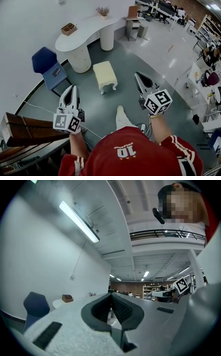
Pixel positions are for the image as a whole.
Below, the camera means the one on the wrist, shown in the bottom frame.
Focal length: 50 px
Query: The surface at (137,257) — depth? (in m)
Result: Approx. 2.223 m
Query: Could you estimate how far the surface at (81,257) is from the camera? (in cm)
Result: Approx. 141.4 cm
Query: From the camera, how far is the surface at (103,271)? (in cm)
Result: Approx. 243.5 cm
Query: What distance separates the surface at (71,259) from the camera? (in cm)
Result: Approx. 115.9 cm
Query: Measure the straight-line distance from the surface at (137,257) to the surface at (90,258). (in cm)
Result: Approx. 203.3 cm
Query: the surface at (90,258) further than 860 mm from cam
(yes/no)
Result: Yes
